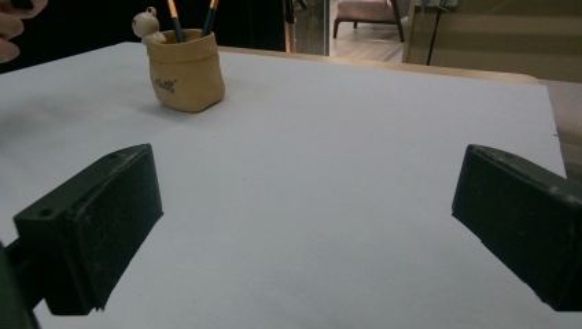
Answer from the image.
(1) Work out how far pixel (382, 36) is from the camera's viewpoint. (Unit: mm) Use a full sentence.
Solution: The range from the camera to pixel (382, 36) is 3487 mm.
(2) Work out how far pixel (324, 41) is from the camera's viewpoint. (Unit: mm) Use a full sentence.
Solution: The range from the camera to pixel (324, 41) is 2110 mm.
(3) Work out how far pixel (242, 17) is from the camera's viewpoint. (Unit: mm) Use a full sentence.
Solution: The range from the camera to pixel (242, 17) is 1469 mm.
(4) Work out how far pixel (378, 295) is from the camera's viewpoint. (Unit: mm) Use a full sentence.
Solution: The range from the camera to pixel (378, 295) is 147 mm.
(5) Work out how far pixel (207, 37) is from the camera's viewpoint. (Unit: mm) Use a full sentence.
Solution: The range from the camera to pixel (207, 37) is 309 mm.
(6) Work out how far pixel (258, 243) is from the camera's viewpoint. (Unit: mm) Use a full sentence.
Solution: The range from the camera to pixel (258, 243) is 179 mm.
